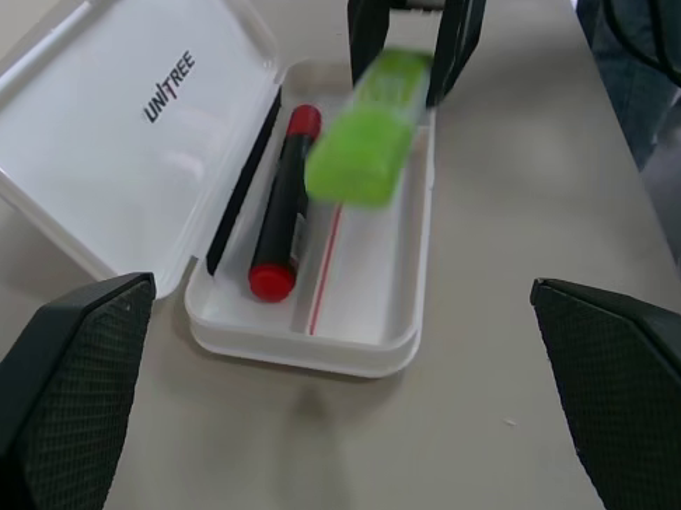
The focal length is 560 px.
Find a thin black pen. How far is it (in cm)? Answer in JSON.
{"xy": [241, 189], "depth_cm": 26.4}
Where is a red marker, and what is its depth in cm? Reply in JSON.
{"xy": [283, 202], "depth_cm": 24.7}
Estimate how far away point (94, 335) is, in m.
0.07
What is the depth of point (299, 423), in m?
0.19
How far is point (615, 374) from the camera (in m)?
0.08
